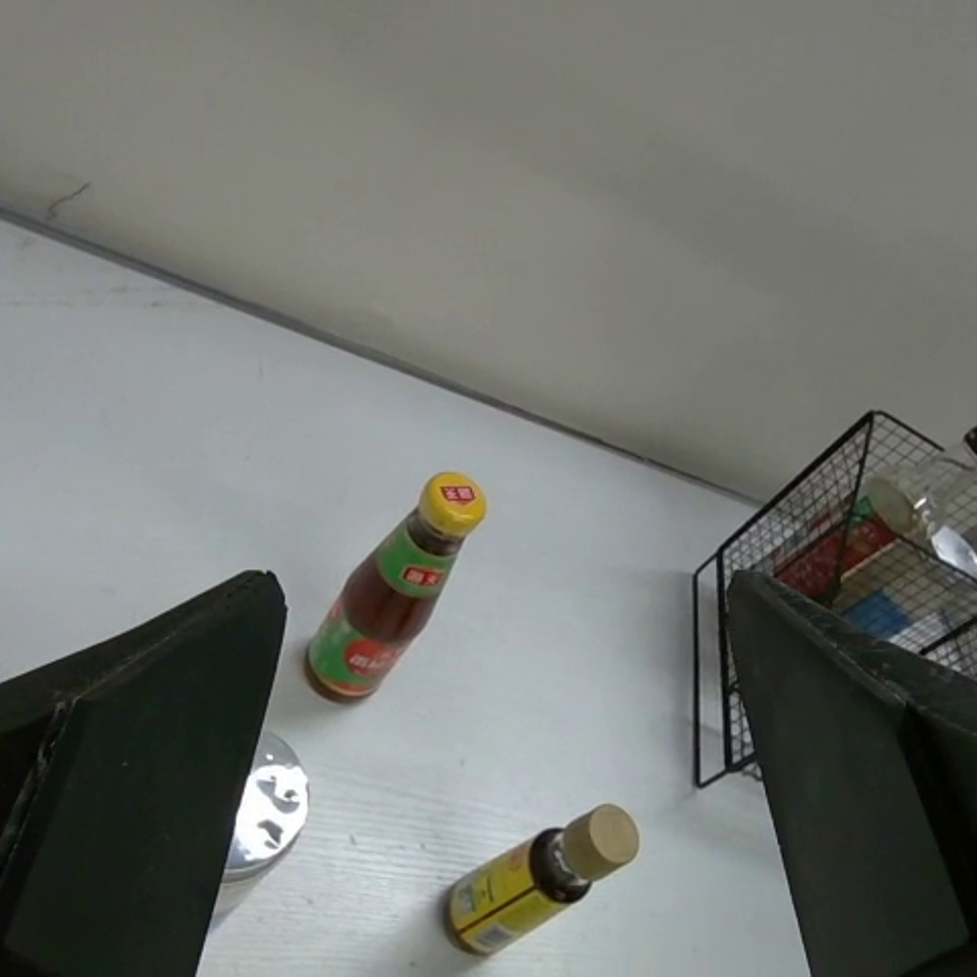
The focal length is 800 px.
Is the width of the small yellow bottle above 8 centimetres? no
Which is the more distant of the small yellow bottle and the silver-lidded jar? Tell me briefly. Farther: the small yellow bottle
In the actual world, the silver-lidded jar located at (273, 805) is how far from the small yellow bottle located at (518, 890)? Answer in a sentence. That's roughly 15.2 centimetres.
